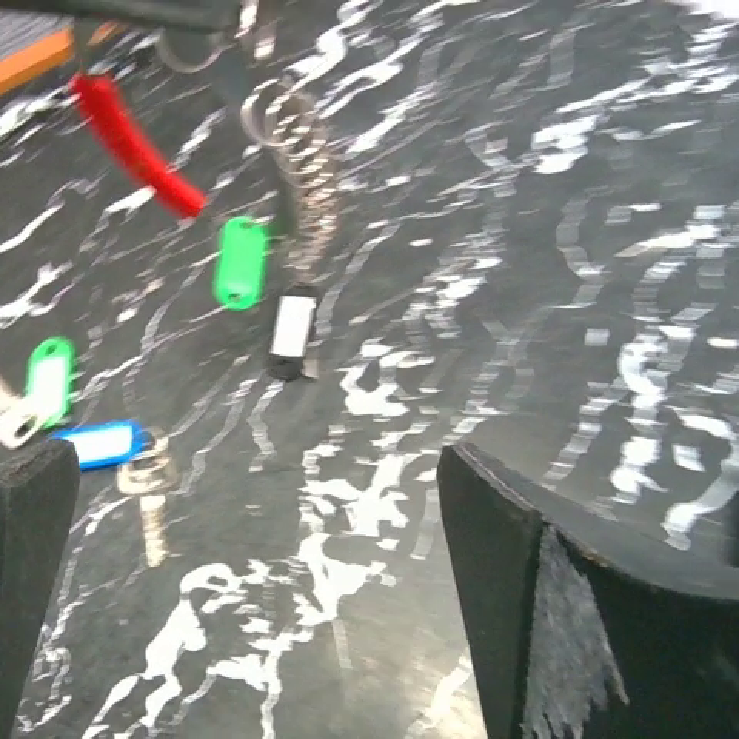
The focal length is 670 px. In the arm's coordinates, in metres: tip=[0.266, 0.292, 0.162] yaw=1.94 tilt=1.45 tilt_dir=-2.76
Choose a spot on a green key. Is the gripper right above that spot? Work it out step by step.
Green key: at (242, 242)
Spot straight below the gripper: (304, 612)
Error right in the picture ≈ -0.019 m
Error up in the picture ≈ 0.141 m
Picture right, in the arm's axes = (cos(yaw), sin(yaw)) = (cos(1.94), sin(1.94)) = (-0.361, 0.933)
Picture up, in the arm's axes = (-sin(yaw), cos(yaw)) = (-0.933, -0.361)
Move = error right × picture right + error up × picture up = -0.019 × (-0.361, 0.933) + 0.141 × (-0.933, -0.361) = (-0.125, -0.069) m
Goal = tip + move = (0.266, 0.292) + (-0.125, -0.069) = (0.141, 0.223) m
Length of the move = √((-0.125)² + (-0.069)²) = 0.143 m
Lined up (within 0.02 m)? 0.143 ≥ 0.02, so no
